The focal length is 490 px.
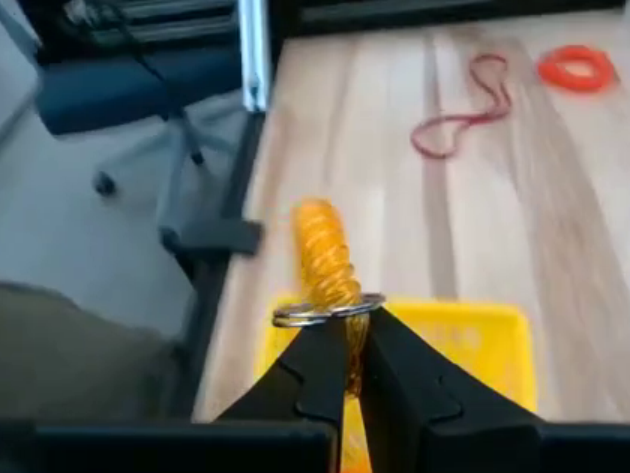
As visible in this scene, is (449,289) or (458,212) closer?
(449,289)

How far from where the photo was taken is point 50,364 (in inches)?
23.04

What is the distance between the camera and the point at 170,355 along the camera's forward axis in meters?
0.285

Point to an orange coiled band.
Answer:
(324, 260)

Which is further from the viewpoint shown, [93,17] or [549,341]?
[93,17]

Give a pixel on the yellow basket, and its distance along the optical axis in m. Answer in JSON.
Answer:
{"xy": [480, 341], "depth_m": 0.222}

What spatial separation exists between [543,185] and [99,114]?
1.037 meters

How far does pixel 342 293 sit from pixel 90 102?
1.140m

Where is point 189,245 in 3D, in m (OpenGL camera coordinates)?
(-0.085, -0.006, -0.327)

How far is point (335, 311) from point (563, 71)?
0.373m

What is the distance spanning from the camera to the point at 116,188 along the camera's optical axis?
5.460 ft

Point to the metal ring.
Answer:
[329, 316]

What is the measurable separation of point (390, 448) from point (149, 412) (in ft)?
0.639

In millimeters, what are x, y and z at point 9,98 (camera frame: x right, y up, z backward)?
(-1393, 629, -2171)

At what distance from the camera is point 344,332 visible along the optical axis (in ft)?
0.292

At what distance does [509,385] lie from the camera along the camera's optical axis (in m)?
0.203

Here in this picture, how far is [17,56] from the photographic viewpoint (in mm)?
2426

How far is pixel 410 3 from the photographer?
0.465 metres

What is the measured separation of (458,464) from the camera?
0.164 feet

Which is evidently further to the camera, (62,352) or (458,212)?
(62,352)
